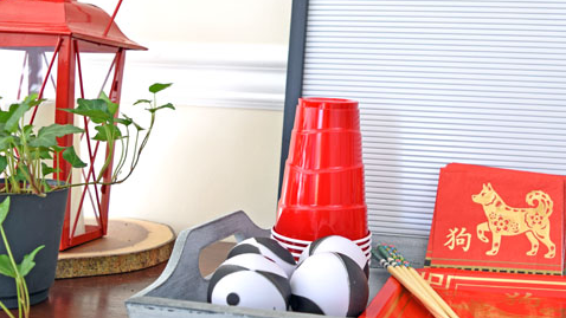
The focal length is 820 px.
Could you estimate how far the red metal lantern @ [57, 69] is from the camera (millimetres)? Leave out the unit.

754

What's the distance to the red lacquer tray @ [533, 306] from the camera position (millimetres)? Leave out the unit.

652

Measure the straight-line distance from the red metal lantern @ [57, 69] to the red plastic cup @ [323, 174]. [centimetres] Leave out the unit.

26.5

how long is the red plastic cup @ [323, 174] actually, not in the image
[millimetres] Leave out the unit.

126

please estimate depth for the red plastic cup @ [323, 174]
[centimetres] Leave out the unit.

72.5

